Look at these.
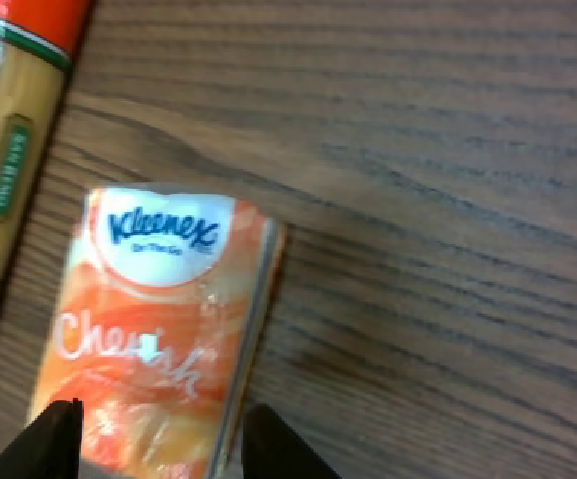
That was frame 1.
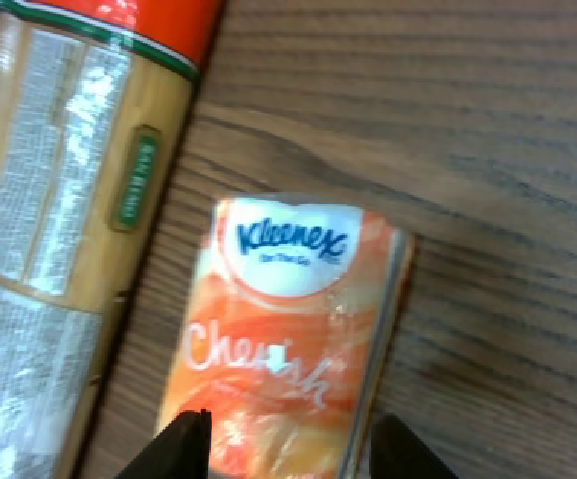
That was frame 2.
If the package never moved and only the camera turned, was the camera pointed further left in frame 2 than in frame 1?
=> yes
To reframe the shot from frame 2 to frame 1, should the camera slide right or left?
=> right
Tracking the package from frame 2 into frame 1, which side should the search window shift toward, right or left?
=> left
